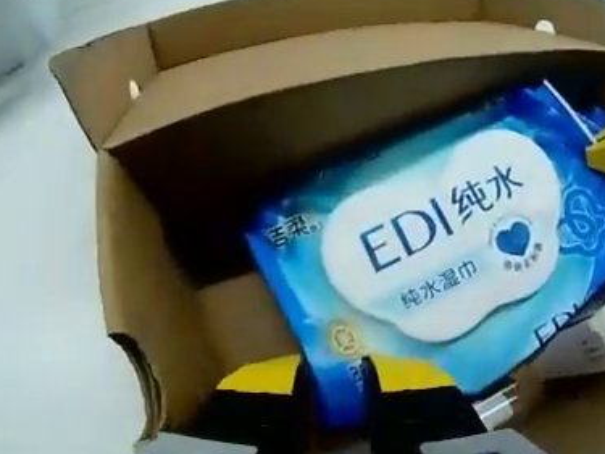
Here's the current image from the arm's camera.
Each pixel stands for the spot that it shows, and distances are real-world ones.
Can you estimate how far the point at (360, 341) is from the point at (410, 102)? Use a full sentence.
The distance of the point at (410, 102) from the point at (360, 341) is about 0.097 m.
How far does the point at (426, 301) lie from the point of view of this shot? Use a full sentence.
In camera coordinates, the point at (426, 301) has a depth of 0.124 m.
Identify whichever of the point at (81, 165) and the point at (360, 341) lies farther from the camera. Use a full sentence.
Comparing how far the point at (81, 165) and the point at (360, 341) are from the camera, the farther is the point at (81, 165).
